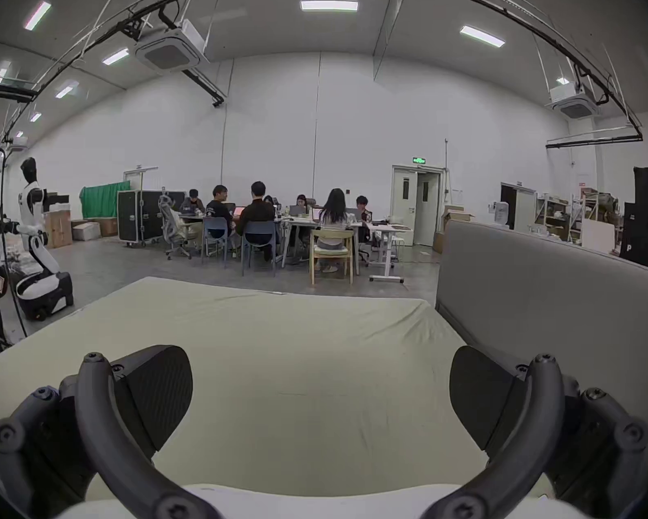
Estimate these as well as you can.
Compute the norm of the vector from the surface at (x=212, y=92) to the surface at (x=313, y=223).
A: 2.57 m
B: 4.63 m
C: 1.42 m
B
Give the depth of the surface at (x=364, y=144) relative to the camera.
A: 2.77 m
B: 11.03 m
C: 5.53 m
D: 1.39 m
C
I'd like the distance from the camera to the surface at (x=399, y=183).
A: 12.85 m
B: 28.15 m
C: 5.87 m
C
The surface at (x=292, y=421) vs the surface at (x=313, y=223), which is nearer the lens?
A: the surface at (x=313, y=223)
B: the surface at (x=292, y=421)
B
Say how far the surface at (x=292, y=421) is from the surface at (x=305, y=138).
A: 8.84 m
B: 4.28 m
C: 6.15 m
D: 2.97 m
C
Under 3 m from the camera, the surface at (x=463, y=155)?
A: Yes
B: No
B
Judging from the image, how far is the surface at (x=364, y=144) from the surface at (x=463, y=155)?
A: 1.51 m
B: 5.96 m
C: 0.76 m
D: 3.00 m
D
